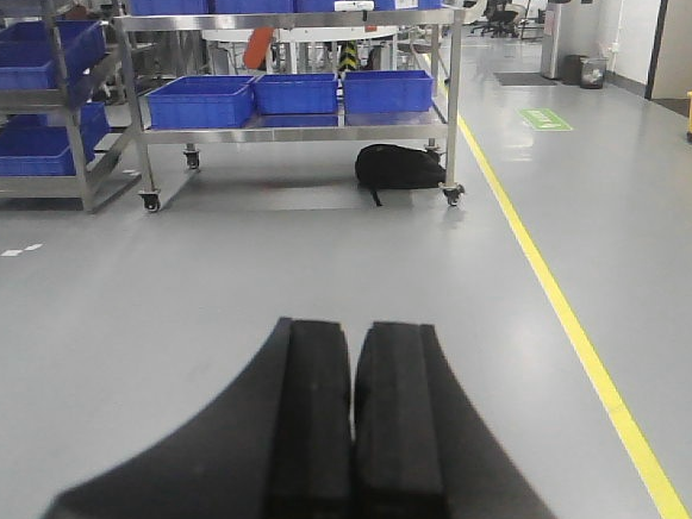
Estimate the camera's range to the spot at (x=487, y=406). 4.9 feet
I want to know how far the spot at (x=462, y=339) is from the camera. 5.7 feet
closest to cam between the spot at (x=563, y=489) and the spot at (x=360, y=154)? the spot at (x=563, y=489)
From this vantage point, how far off is the spot at (x=418, y=118)? 9.1 feet
Next: the spot at (x=662, y=471) or the spot at (x=536, y=356), which is closer to the camera? the spot at (x=662, y=471)
